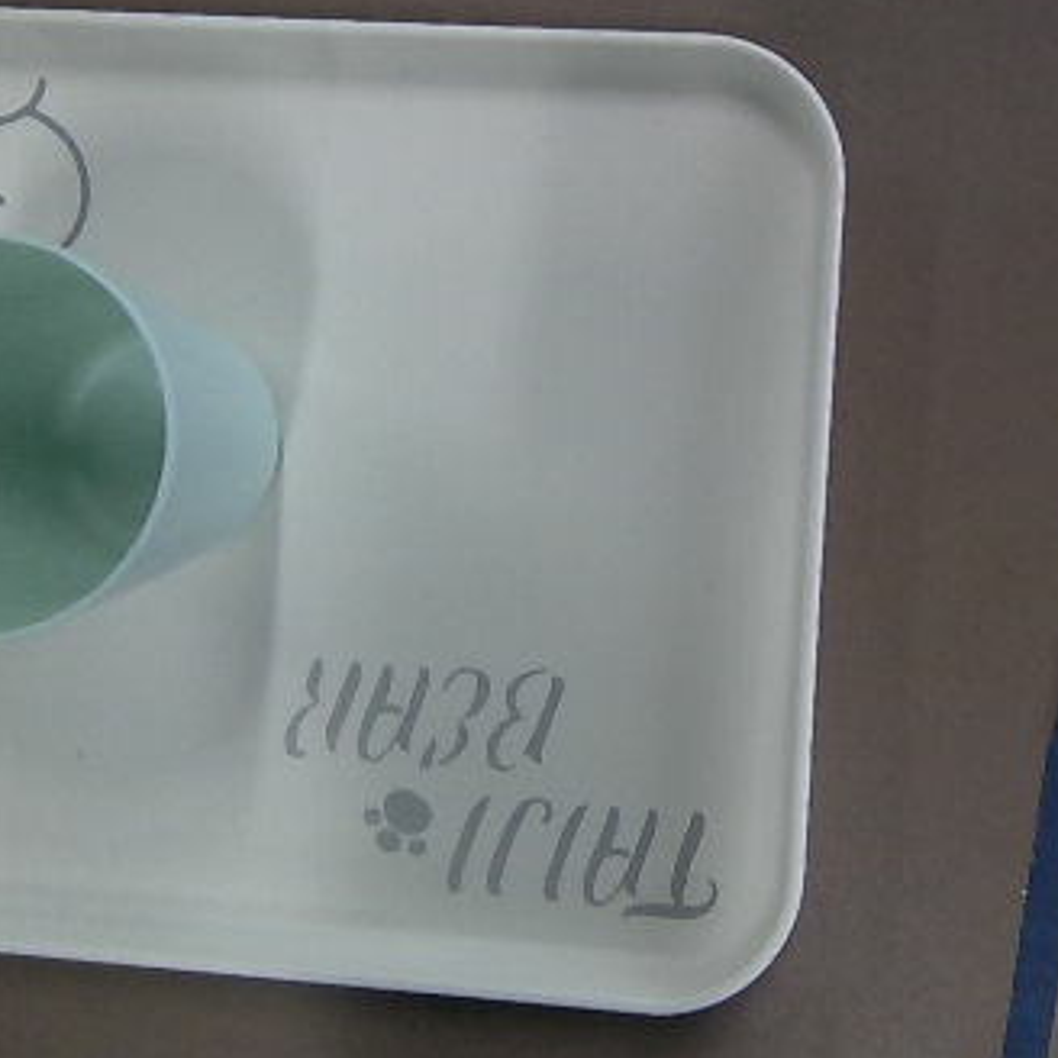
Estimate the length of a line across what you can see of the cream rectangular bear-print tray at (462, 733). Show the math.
Physical size ≈ 22.4 cm
Edge pixels: (220, 969), (256, 21)
Size in pixels = √((256 - 220)² + (969 - 21)²) = 949 px
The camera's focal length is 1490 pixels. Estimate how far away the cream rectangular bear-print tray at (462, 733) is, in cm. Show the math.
Depth = focal length · physical size / size in pixels = 1490 · 22.4 / 949 = 35.2 cm
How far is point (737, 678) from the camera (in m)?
0.347
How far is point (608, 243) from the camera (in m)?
0.352
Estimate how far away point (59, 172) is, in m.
0.364
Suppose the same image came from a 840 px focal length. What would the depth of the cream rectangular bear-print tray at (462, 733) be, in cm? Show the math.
Depth = focal length · physical size / size in pixels = 840 · 22.4 / 949 = 19.8 cm
